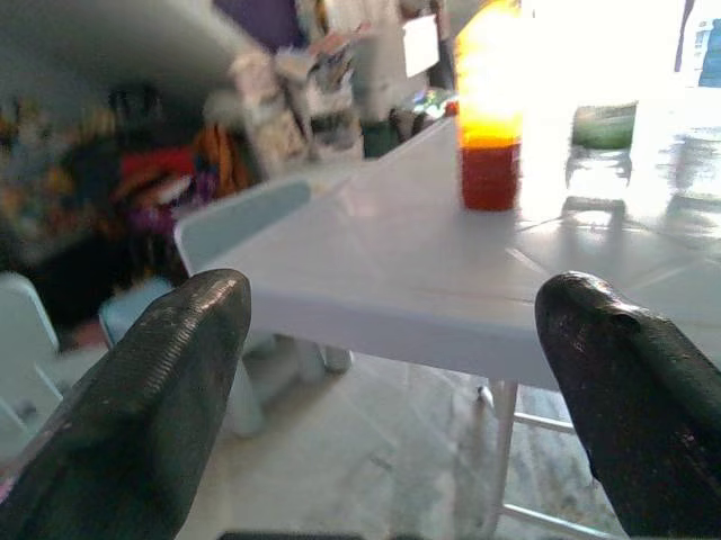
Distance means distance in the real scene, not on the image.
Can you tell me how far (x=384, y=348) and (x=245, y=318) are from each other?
21.8 centimetres

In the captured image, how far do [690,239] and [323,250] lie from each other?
11.50 inches

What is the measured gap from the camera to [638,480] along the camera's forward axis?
6.8 centimetres

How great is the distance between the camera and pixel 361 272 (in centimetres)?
37.2

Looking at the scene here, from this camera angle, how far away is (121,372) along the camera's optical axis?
0.200 ft

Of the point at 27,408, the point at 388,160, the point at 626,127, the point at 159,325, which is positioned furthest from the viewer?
the point at 27,408

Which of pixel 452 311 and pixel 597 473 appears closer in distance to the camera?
pixel 597 473

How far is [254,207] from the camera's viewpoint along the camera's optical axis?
103.2 cm

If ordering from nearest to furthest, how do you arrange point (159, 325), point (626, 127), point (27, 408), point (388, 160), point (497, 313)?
point (159, 325), point (497, 313), point (626, 127), point (388, 160), point (27, 408)

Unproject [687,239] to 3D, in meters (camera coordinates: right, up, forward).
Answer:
(0.241, 0.023, 0.340)

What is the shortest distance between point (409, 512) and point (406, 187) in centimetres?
72.5

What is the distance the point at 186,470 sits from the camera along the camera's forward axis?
0.224ft

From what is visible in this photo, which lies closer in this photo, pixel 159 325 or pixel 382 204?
pixel 159 325

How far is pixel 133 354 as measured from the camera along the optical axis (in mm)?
64

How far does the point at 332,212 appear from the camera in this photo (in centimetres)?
52.2

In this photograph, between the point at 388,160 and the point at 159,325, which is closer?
the point at 159,325

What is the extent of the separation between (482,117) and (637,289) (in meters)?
0.20

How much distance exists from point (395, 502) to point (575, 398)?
3.322ft

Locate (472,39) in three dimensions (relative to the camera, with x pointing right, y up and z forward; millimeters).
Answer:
(93, 196, 389)

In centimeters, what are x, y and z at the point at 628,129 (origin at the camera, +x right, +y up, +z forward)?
(22.6, 12.0, 39.0)

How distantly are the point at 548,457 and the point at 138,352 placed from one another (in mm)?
1142

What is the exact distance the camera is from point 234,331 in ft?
0.30

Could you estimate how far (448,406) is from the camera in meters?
1.20
